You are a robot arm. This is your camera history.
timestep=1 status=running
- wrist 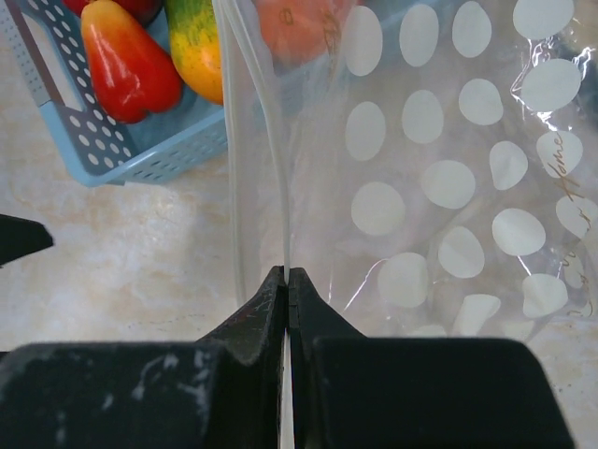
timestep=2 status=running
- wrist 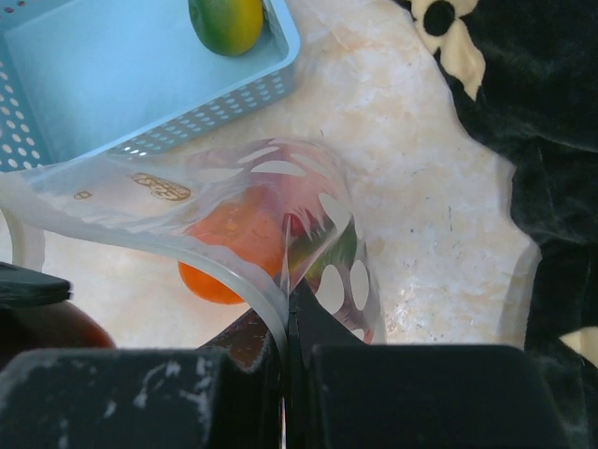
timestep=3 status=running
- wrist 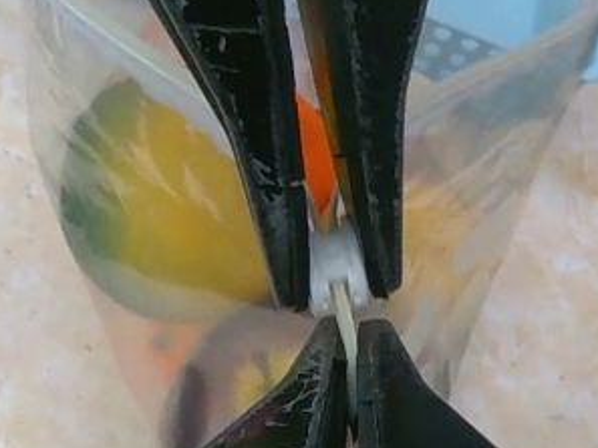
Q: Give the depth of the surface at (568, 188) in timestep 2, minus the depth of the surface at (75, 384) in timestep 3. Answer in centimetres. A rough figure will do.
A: -8 cm
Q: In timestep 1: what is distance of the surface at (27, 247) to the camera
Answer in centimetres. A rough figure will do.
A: ~17 cm
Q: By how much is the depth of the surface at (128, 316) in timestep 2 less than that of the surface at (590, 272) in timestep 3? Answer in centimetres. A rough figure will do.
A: 6 cm
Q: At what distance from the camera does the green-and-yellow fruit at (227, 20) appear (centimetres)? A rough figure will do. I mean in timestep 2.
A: ~32 cm
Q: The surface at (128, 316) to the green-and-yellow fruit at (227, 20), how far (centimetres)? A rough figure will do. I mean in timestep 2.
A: ~30 cm
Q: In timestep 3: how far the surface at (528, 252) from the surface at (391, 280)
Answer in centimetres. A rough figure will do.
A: ~34 cm
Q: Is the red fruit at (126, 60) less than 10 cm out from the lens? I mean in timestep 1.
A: no
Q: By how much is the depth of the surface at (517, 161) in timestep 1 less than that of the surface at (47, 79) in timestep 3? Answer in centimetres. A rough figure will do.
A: 11 cm
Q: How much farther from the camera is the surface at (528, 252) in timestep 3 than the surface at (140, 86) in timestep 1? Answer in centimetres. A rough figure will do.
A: 18 cm
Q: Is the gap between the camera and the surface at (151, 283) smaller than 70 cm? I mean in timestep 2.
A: yes
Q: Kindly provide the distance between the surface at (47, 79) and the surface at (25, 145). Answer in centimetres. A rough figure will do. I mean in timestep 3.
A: ~3 cm
